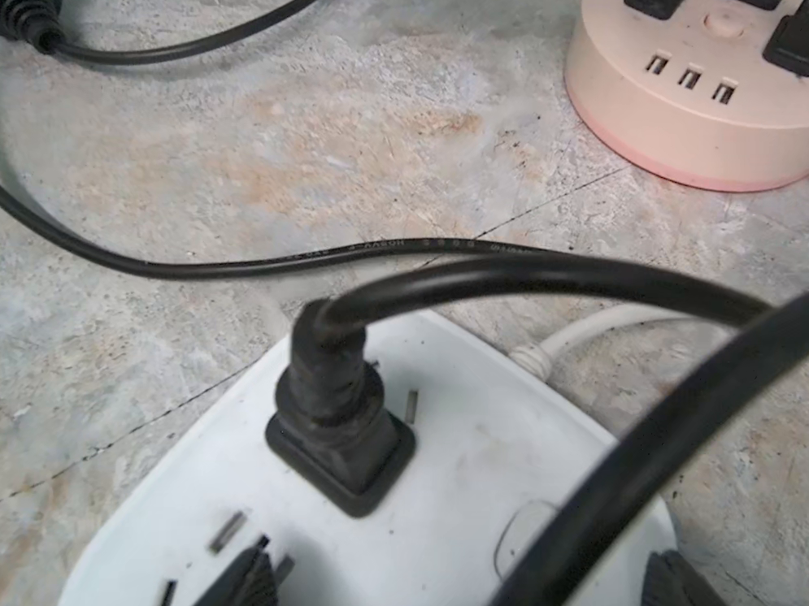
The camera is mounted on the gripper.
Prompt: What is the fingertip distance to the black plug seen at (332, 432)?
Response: 3.2 centimeters

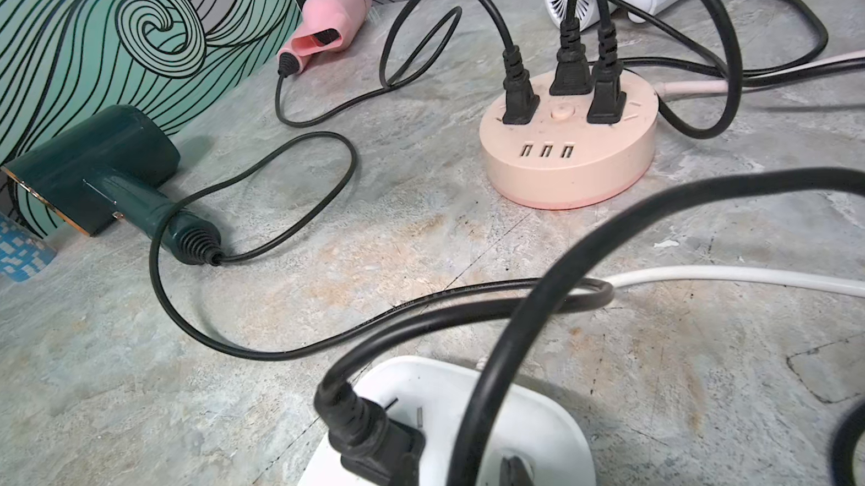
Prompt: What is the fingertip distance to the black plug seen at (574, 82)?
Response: 22.9 centimeters

